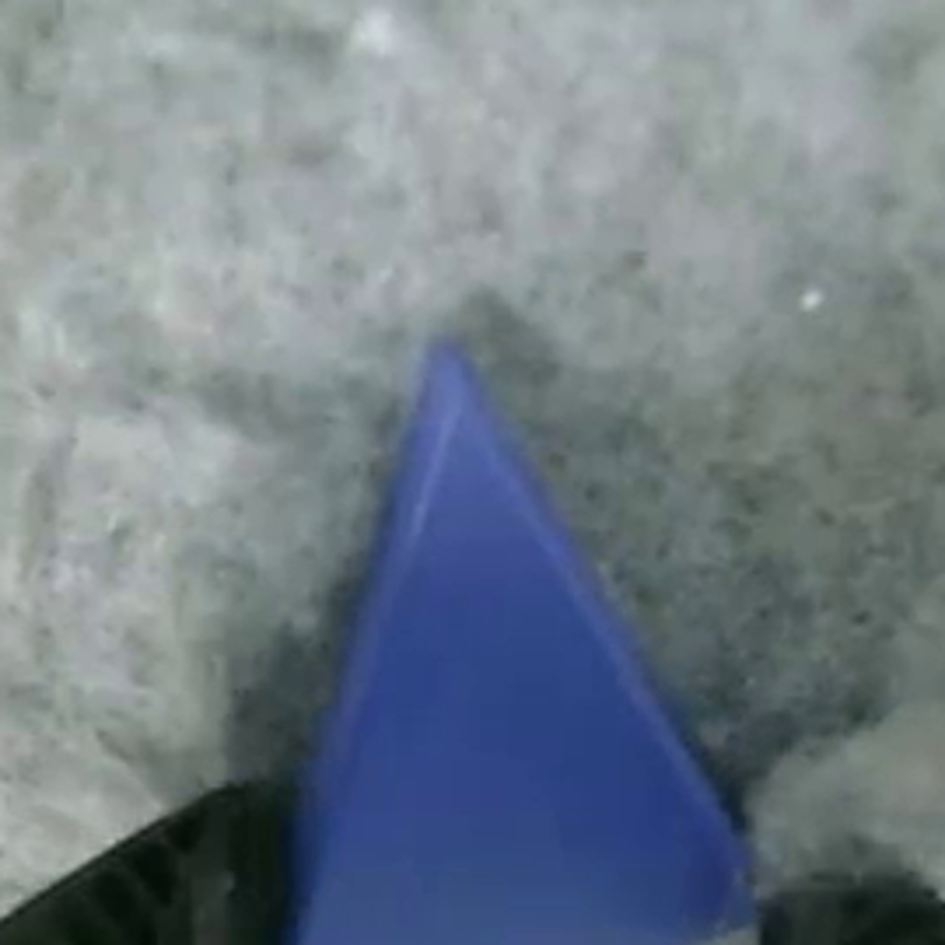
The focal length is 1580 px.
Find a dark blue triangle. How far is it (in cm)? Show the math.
Pixel: (481, 736)
Edges: (309, 767), (746, 878)
Size in the image = √((746 − 309)² + (878 − 767)²) = 451 px
Actual size ≈ 3.3 cm
Distance from the camera = focal length × actual size / size in the image = 1580 × 3.3 / 451 = 11.6 cm
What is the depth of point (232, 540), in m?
0.110
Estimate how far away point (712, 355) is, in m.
0.103
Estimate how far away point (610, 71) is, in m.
0.095
